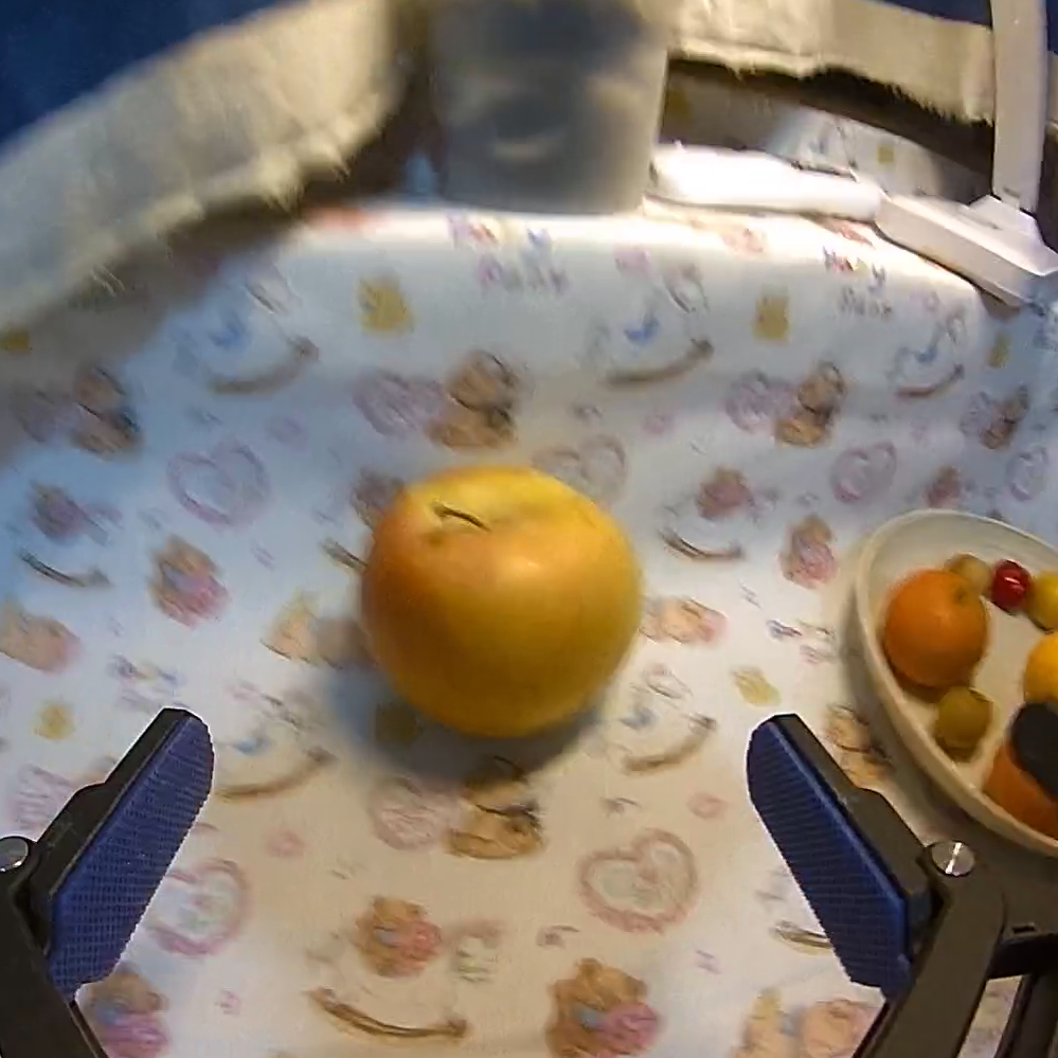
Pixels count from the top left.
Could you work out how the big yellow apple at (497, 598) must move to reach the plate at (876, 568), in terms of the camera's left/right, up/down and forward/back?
16.9 centimeters right; 0.1 centimeters up; 7.6 centimeters forward
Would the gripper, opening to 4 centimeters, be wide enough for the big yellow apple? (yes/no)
no
